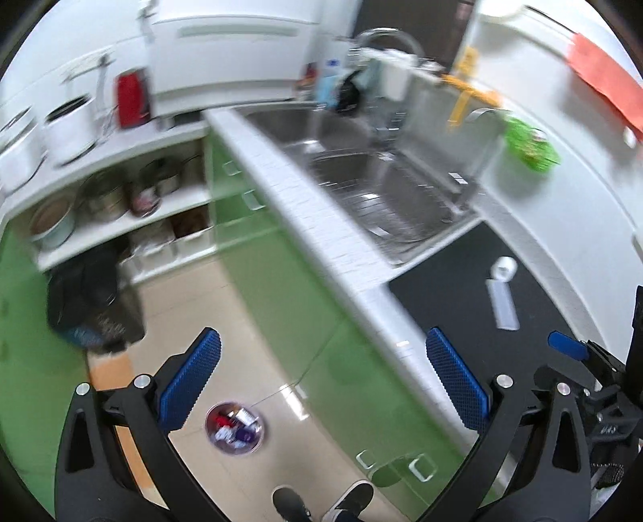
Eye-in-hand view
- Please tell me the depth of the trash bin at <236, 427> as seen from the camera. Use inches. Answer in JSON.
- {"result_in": 29.1}
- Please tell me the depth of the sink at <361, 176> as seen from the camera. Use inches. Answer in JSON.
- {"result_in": 27.5}
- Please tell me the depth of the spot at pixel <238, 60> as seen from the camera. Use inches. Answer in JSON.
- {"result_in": 22.3}
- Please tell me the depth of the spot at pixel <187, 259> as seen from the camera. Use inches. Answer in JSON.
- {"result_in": 45.7}
